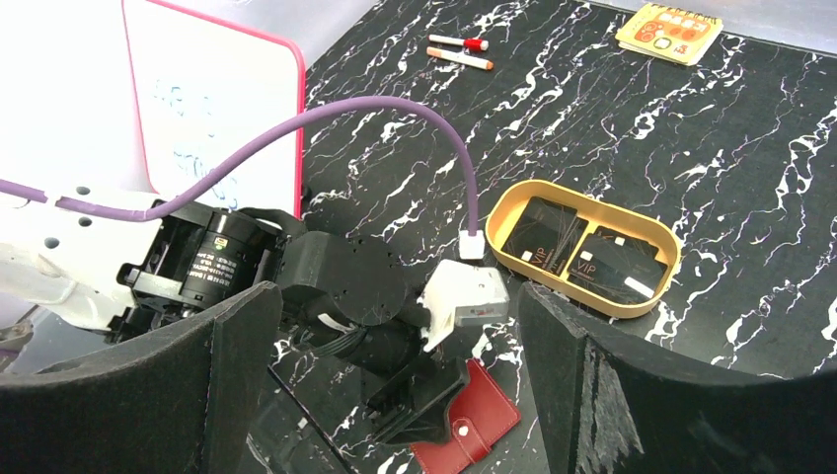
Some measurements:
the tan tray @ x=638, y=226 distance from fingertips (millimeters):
386
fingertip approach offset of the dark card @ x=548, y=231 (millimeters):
231
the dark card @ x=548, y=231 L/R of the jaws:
right
